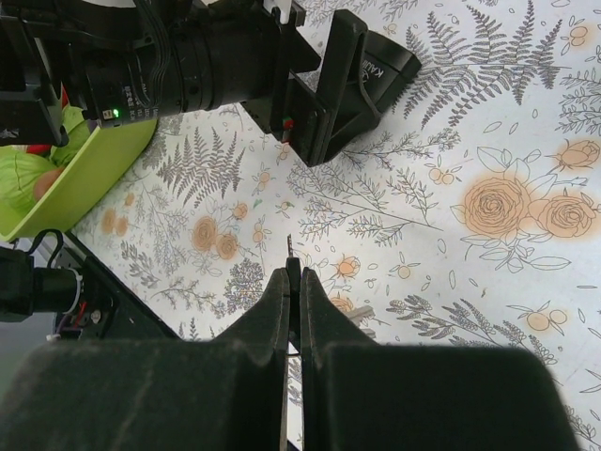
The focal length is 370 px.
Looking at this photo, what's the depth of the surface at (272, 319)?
Approx. 3.6 inches
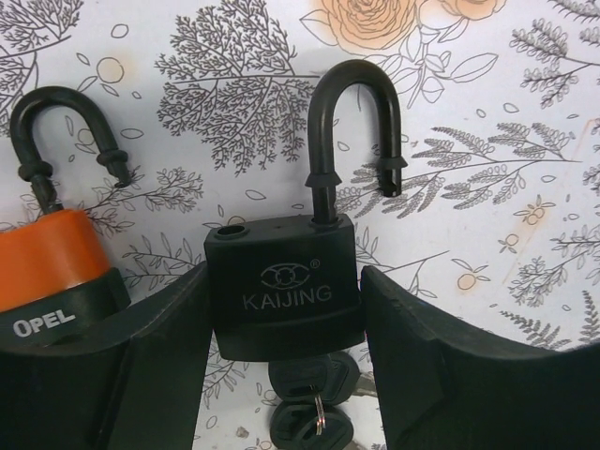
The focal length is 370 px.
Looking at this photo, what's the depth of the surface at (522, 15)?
Approx. 5.6 inches
